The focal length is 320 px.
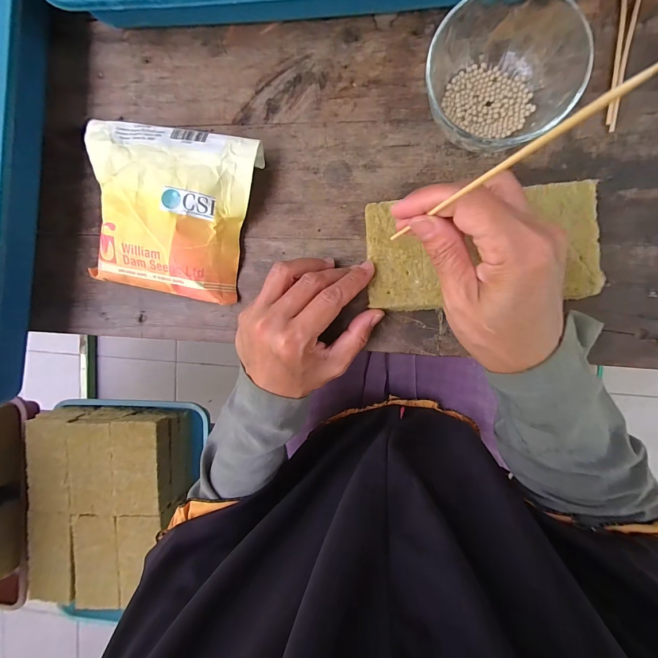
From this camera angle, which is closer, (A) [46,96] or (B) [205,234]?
(B) [205,234]

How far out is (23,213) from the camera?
0.26 m

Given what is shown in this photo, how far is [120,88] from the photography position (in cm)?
26.6

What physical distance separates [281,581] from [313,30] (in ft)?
1.35

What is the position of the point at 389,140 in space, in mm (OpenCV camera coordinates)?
(46, -143, 243)

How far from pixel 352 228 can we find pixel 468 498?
0.23m

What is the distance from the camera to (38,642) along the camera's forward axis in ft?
4.25

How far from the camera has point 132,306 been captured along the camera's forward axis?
0.28m

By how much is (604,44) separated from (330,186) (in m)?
0.21

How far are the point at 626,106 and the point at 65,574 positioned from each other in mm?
908

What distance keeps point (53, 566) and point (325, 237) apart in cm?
71.7

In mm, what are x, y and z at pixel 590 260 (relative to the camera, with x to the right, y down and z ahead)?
(170, -44, 207)

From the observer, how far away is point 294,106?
0.25m

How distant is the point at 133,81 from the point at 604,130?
362 millimetres

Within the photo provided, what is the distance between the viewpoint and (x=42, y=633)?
4.282 feet

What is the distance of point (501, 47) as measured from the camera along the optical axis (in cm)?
21.5

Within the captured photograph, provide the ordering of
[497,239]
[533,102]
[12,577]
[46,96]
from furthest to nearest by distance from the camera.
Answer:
[12,577]
[46,96]
[533,102]
[497,239]

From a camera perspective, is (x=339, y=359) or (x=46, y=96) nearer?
(x=339, y=359)

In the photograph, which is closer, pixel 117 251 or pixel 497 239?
pixel 497 239

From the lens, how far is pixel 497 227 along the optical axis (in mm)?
145

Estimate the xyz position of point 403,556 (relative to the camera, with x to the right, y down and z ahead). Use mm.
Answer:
(50, 153, 215)

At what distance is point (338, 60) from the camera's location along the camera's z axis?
0.800ft

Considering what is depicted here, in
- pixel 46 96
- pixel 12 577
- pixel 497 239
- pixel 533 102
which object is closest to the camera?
pixel 497 239
